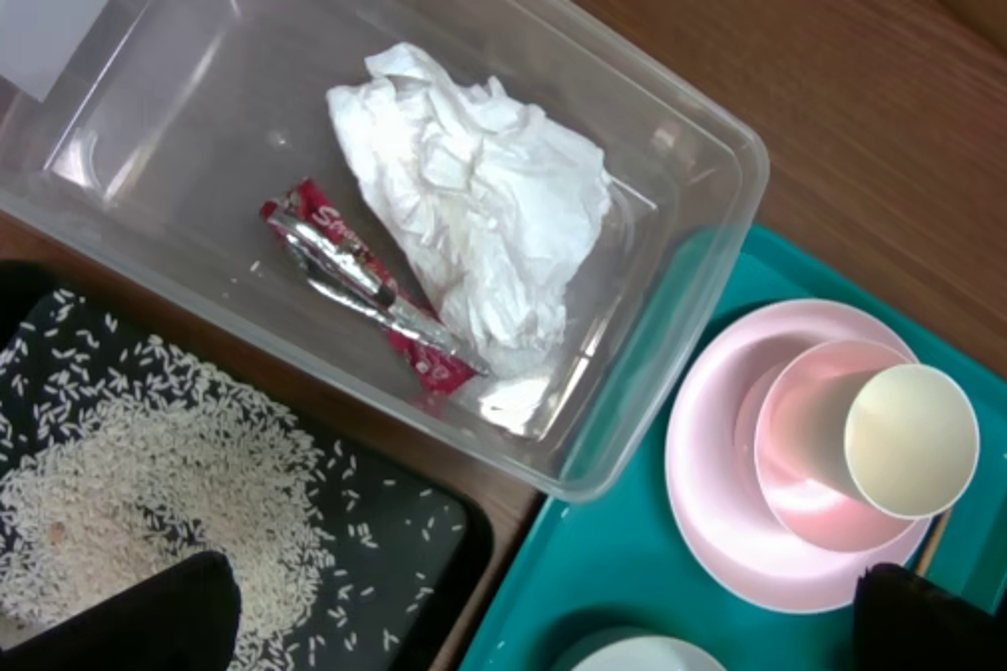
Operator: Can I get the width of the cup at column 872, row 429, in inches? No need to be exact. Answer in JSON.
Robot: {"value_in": 3}
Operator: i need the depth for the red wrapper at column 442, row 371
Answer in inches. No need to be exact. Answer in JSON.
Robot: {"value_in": 14}
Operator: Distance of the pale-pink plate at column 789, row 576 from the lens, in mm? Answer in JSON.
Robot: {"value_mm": 395}
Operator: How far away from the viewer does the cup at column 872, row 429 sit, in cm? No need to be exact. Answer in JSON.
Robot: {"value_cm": 32}
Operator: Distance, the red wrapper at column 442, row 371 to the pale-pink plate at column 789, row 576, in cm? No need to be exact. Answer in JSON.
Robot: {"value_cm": 24}
